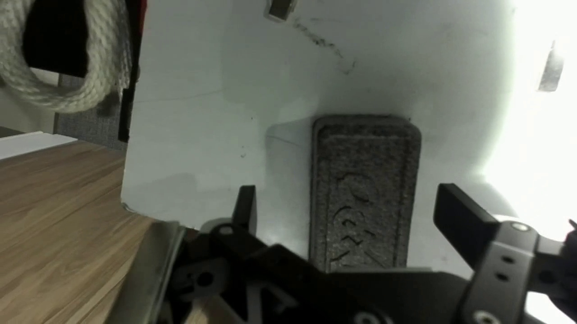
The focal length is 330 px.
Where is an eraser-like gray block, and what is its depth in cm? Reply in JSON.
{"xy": [365, 145], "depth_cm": 16.4}
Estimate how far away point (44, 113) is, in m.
1.126
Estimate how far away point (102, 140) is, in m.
1.158
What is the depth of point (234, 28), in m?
0.177
